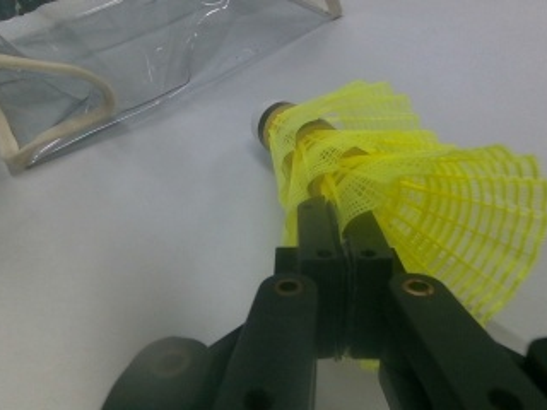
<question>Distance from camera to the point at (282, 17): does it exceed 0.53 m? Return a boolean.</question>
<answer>false</answer>
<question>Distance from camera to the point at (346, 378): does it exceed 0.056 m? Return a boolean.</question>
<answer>true</answer>
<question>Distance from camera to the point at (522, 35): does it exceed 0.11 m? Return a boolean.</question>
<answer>true</answer>
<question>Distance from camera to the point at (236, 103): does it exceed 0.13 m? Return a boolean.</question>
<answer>true</answer>
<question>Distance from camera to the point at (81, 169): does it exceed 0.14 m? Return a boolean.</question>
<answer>true</answer>
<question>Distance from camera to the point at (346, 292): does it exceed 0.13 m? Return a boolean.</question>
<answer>false</answer>
